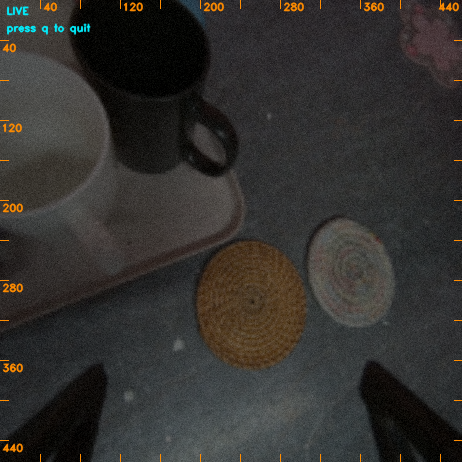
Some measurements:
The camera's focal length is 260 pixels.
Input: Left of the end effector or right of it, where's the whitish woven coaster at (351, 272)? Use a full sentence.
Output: To reach the whitish woven coaster at (351, 272), the hand has to go right.
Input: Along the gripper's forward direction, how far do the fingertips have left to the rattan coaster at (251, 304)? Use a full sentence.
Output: In the pointing direction, the distance still to close between the jaws and the rattan coaster at (251, 304) is 122 millimeters.
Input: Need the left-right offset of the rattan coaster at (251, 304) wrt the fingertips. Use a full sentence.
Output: The sideways correction needed to align the end effector with the rattan coaster at (251, 304) is 18 millimeters right.
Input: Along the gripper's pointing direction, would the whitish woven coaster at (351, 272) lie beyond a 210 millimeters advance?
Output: No
